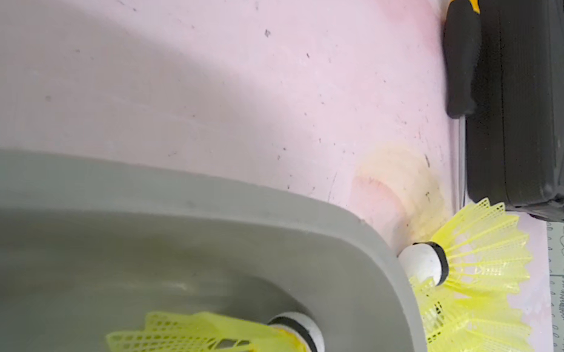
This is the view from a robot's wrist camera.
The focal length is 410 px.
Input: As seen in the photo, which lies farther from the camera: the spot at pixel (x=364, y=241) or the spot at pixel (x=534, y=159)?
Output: the spot at pixel (x=534, y=159)
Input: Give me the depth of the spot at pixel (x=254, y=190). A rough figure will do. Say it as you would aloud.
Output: nine centimetres
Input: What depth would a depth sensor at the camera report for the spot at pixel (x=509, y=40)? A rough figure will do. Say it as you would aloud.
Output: thirty centimetres
